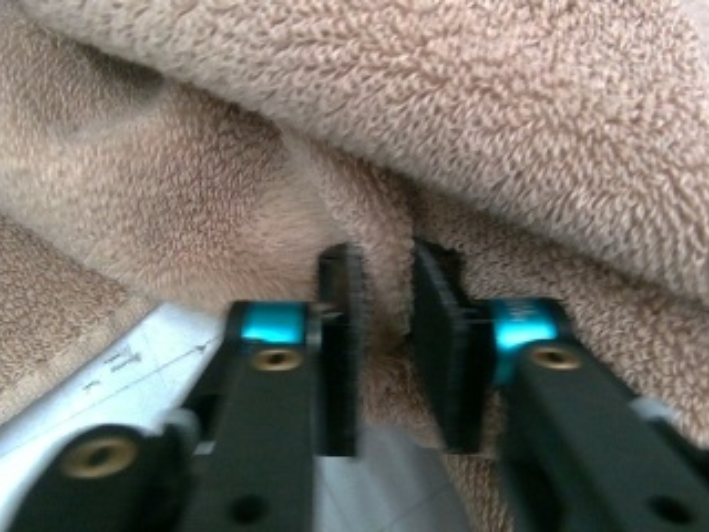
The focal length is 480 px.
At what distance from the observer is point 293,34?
8.1cm

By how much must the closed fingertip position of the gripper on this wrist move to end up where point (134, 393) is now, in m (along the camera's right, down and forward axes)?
(-0.058, 0.025, 0.003)

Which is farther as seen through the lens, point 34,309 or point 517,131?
point 34,309

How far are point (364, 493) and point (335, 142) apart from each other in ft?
0.243

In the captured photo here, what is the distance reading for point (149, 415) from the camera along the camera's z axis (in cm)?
10.7

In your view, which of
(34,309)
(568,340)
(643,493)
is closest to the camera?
(643,493)

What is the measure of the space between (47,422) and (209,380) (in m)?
0.064

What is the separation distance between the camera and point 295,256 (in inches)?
4.23

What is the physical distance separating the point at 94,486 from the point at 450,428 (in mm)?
55

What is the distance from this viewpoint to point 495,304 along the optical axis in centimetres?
8.2

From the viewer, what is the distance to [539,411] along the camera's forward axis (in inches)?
2.46

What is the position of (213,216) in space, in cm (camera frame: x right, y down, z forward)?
(-3.3, -1.2, 11.1)

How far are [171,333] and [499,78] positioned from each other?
8.8 cm

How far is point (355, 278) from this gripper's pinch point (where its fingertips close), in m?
0.022

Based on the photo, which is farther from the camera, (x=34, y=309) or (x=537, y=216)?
(x=34, y=309)

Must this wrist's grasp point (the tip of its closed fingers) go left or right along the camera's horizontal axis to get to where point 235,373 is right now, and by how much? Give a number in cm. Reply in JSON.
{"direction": "left", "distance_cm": 2.0}

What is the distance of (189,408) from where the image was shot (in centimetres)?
6.5

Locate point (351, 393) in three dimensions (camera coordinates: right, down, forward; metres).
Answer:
(-0.001, 0.021, 0.081)

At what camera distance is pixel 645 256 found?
8.1cm

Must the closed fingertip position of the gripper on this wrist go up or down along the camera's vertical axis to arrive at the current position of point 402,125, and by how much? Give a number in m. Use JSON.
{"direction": "up", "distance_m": 0.030}

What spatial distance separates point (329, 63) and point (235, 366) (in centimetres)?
5.2

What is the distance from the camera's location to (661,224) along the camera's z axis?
79 millimetres

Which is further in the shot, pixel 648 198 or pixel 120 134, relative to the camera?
pixel 120 134

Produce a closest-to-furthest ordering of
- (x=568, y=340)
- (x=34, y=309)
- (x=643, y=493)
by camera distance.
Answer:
(x=643, y=493)
(x=568, y=340)
(x=34, y=309)

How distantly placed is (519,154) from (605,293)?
33 millimetres

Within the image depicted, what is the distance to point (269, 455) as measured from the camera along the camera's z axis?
53mm

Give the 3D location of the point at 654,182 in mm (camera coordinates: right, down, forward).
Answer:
(49, -14, 80)
